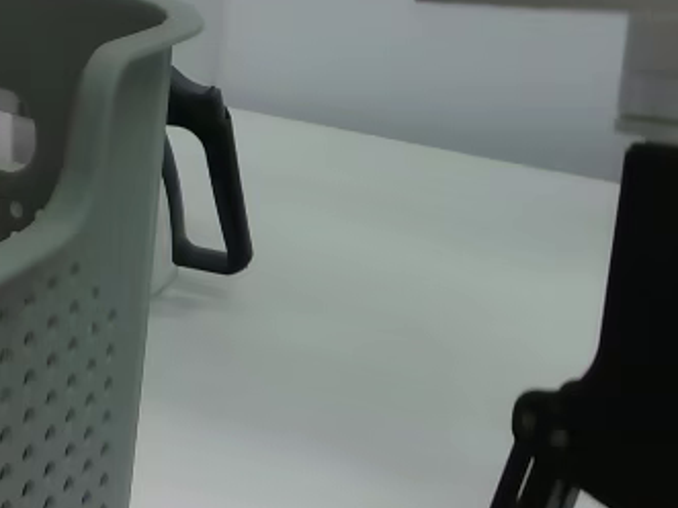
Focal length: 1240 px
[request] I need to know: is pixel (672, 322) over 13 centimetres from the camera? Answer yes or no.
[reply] yes
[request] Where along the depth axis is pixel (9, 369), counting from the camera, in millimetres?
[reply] around 279 millimetres
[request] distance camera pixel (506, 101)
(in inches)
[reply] around 37.2 inches
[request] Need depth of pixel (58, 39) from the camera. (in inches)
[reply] around 14.6 inches
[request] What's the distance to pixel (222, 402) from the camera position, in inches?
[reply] around 21.1 inches
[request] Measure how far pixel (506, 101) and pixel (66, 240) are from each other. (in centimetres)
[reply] around 70.6 centimetres
